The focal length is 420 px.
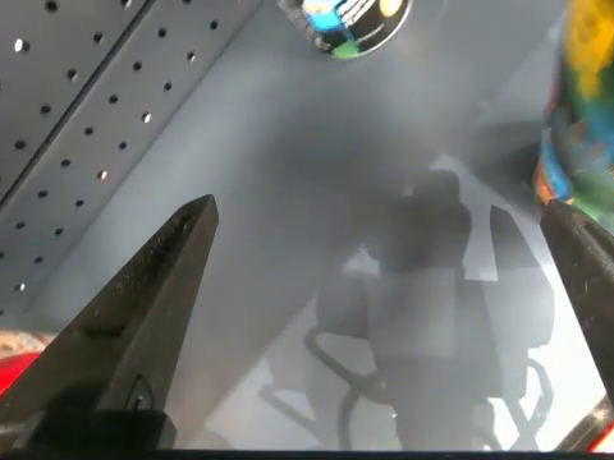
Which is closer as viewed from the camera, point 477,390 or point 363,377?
point 477,390

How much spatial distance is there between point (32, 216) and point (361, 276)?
8.20 inches

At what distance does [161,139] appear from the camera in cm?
28.4

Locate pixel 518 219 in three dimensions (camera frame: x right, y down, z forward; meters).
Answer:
(0.093, -0.005, 0.176)

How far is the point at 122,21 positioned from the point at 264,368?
199 mm

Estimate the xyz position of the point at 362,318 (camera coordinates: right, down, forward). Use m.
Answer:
(0.027, 0.042, 0.198)

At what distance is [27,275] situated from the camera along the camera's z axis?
293mm

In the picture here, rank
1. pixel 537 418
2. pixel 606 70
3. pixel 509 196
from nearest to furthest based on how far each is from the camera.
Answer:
pixel 606 70 < pixel 537 418 < pixel 509 196

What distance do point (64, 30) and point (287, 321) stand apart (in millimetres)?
184

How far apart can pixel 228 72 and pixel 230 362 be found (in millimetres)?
177

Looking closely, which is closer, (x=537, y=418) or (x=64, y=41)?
(x=537, y=418)

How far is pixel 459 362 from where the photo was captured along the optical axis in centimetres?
17.3

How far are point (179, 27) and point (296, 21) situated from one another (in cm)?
7.7

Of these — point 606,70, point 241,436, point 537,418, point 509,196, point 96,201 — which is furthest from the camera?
point 96,201

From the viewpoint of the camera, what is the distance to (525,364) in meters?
0.162

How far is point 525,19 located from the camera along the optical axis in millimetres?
202

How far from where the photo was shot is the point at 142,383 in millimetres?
84

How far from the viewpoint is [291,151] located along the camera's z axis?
238mm

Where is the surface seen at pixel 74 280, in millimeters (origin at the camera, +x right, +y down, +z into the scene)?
(-154, 34, 294)

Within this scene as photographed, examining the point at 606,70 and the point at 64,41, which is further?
the point at 64,41

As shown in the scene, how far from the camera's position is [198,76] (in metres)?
0.277

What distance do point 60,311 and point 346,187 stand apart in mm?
211

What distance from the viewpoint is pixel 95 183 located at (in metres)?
0.282
